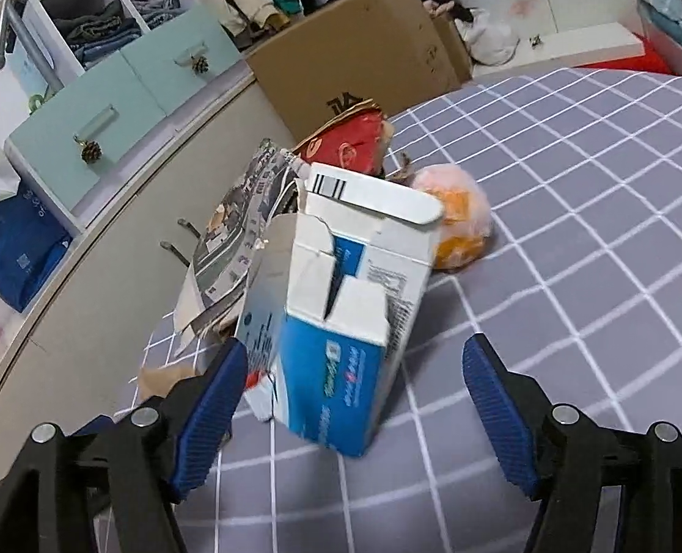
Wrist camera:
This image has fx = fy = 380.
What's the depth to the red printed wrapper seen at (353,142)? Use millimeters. 202 millimeters
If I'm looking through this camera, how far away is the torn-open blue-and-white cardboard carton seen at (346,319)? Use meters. 0.138 meters
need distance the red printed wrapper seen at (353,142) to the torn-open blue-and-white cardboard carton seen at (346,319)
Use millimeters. 111 millimeters
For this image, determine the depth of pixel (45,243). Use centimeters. 67.2 centimeters
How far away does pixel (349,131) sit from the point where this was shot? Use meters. 0.209 meters
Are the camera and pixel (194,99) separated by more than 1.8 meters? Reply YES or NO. NO
